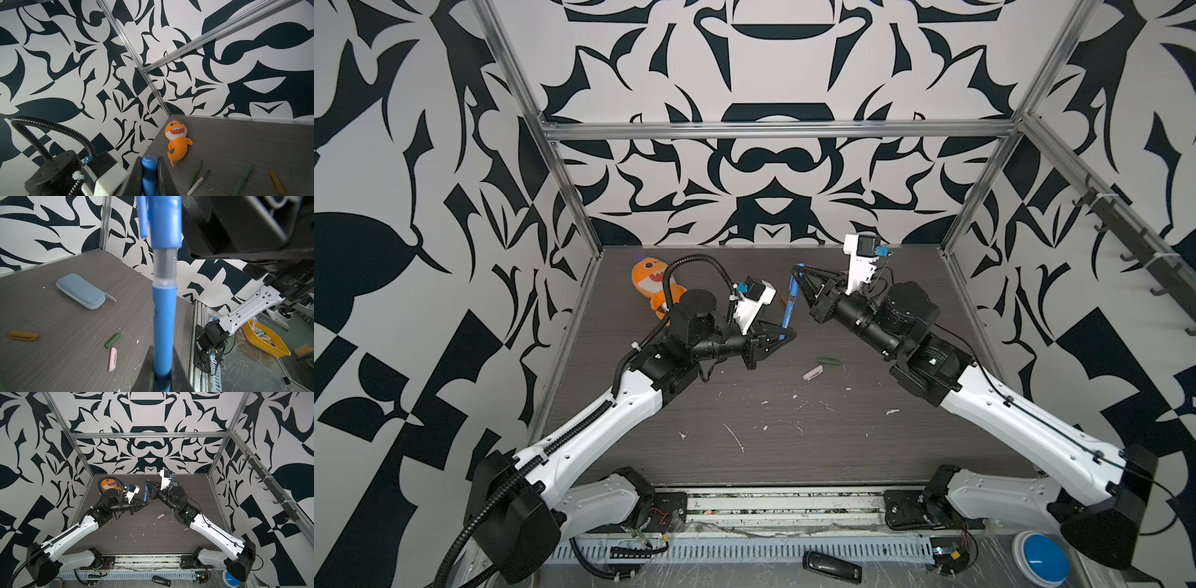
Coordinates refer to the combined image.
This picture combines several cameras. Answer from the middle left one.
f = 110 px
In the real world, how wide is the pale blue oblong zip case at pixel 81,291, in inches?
3.2

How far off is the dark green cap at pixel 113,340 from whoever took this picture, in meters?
0.357

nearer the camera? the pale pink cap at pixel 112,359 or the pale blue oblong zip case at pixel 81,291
pale pink cap

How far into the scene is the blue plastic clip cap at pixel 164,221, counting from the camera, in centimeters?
3.8

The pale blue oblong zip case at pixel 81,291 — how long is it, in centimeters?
18.0

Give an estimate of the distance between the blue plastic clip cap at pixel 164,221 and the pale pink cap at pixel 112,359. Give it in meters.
0.382

